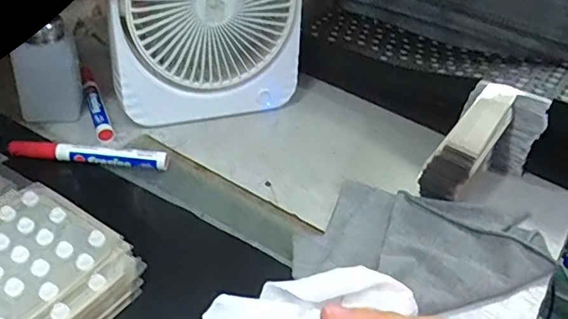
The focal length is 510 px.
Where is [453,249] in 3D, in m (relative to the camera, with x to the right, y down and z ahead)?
(0.137, 0.072, 0.411)

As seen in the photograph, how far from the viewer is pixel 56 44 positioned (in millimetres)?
495

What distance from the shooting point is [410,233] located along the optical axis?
0.42 meters

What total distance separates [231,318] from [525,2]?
0.56 meters

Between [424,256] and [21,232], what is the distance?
0.29 meters

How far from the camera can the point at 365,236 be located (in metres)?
0.42

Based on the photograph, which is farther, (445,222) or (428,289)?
(445,222)

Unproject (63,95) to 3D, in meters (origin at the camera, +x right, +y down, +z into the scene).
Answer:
(-0.223, -0.065, 0.515)

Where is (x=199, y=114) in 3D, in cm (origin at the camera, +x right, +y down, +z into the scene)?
(-9.1, -4.8, 55.0)

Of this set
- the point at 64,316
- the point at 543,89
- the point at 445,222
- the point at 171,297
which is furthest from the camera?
the point at 543,89

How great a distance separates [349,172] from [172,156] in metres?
0.17

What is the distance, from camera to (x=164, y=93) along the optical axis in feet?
1.70

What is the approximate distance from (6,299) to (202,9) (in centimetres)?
30.5

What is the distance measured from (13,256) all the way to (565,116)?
481 mm

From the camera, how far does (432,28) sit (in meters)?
0.74

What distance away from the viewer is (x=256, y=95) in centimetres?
56.4

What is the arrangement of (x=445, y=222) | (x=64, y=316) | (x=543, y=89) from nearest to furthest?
1. (x=64, y=316)
2. (x=445, y=222)
3. (x=543, y=89)

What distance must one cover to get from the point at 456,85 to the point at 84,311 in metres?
0.42

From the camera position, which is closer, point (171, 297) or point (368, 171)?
point (171, 297)

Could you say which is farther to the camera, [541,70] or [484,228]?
[541,70]

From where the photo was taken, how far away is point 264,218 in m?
0.44

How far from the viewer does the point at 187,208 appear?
1.422ft

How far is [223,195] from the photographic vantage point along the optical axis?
0.46 m
